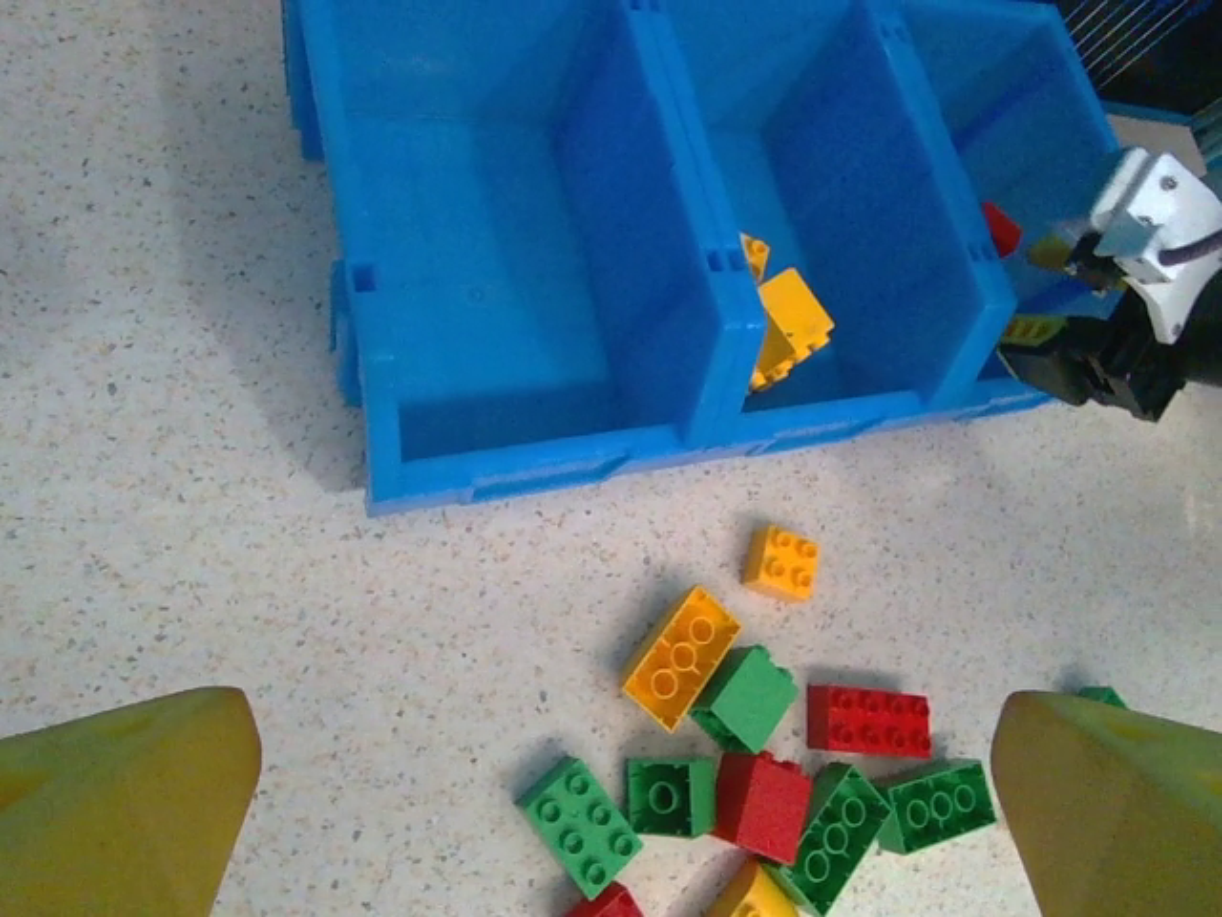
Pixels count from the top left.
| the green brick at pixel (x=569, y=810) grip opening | 3.2 cm. |
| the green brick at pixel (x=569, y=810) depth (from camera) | 31.7 cm. |
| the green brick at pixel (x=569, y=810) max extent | 5.1 cm. |
